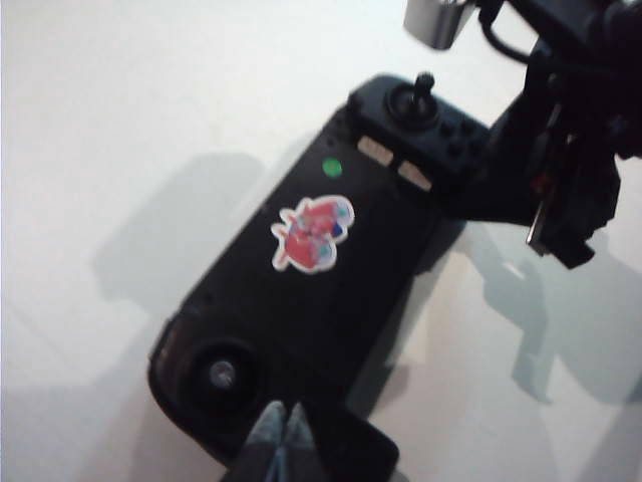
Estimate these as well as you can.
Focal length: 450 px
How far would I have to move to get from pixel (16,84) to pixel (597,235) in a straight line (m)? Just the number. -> 0.356
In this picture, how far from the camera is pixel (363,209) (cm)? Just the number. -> 22.6
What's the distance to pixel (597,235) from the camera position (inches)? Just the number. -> 12.4
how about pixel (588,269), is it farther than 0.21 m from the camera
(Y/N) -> Y
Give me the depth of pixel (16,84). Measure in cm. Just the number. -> 22.0
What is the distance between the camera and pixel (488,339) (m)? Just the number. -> 0.257
